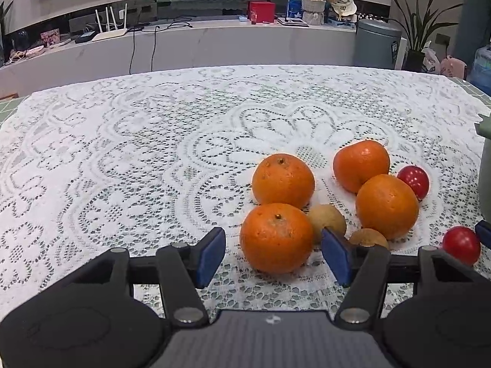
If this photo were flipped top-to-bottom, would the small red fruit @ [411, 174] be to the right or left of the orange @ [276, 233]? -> right
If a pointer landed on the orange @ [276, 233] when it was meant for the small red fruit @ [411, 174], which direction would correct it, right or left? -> right
